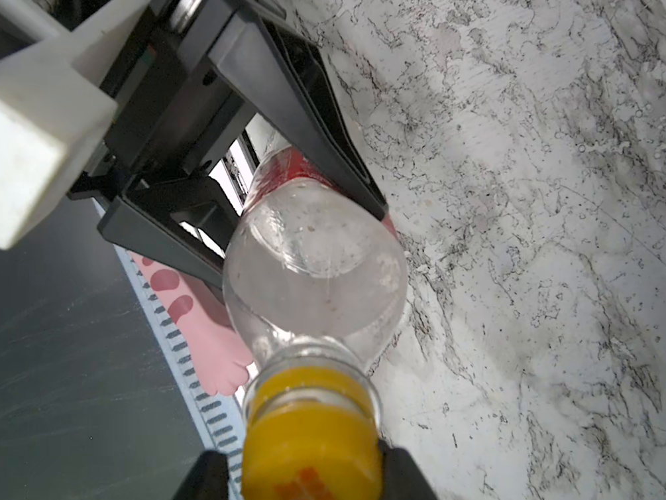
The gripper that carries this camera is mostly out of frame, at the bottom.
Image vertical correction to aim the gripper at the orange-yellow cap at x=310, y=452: up
